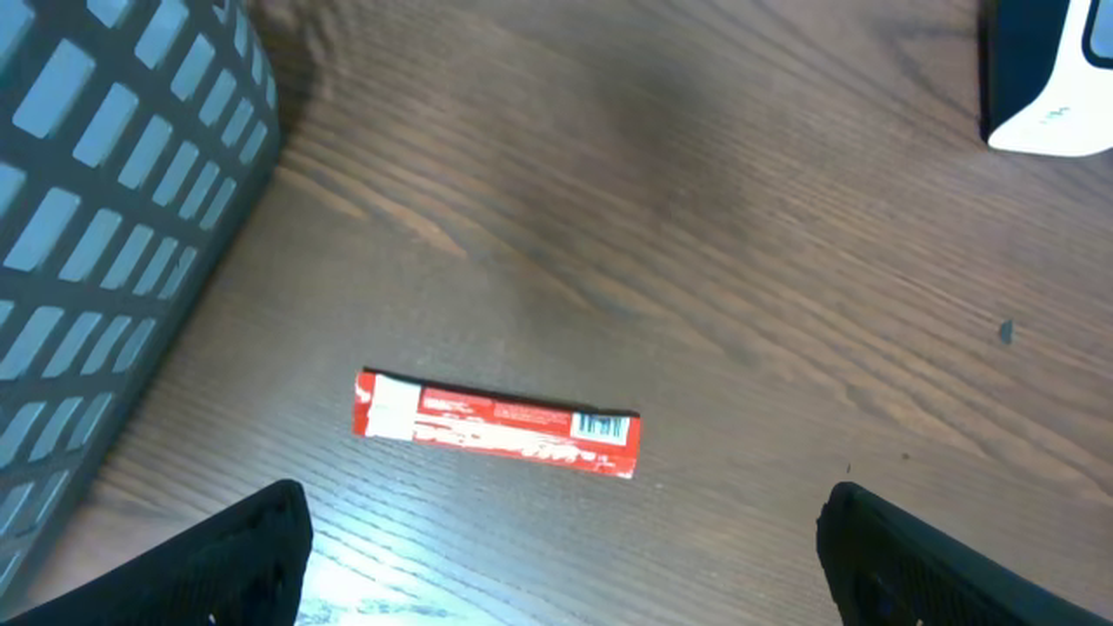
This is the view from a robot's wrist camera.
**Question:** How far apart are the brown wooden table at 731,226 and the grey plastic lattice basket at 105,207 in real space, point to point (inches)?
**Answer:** 12.1 in.

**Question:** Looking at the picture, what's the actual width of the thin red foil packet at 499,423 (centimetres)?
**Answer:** 3.3 cm.

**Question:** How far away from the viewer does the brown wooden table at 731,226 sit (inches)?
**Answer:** 13.8 in.

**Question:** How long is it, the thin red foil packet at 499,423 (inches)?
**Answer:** 6.3 in.

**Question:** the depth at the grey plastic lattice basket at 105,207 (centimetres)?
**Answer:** 19.8 cm.

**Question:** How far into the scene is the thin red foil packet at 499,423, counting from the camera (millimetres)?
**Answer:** 316 mm.

